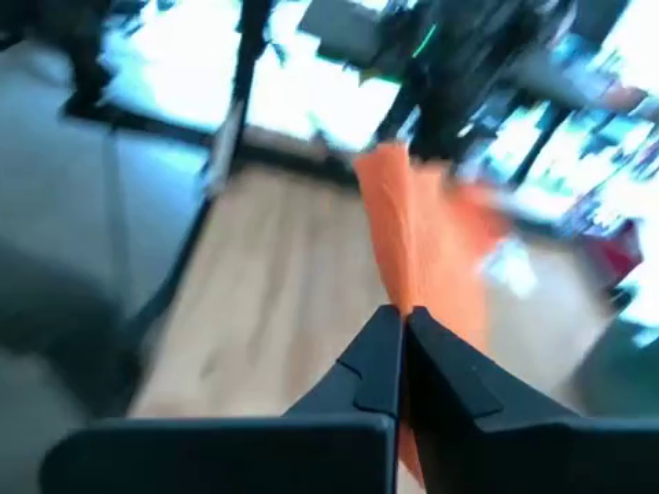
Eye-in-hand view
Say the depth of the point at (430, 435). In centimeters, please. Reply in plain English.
The depth of the point at (430, 435) is 7.7 cm.

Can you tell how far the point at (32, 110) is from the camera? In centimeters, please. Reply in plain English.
The z-distance from the camera to the point at (32, 110) is 203.8 cm.

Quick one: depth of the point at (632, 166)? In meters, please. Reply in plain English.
The point at (632, 166) sits 3.437 m from the camera.

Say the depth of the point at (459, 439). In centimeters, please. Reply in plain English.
The estimated depth of the point at (459, 439) from the camera is 6.1 cm.

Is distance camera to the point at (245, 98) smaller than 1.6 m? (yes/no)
Yes

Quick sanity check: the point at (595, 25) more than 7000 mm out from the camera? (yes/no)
No

